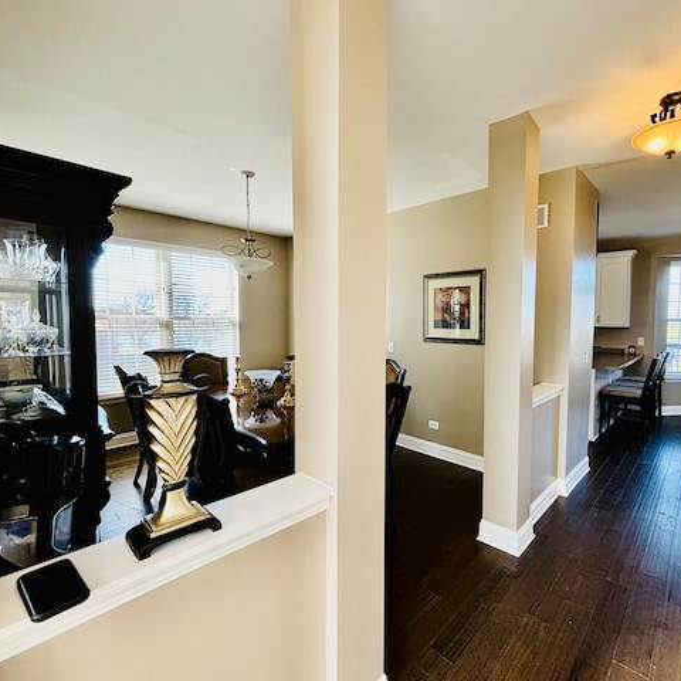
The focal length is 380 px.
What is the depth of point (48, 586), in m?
0.784
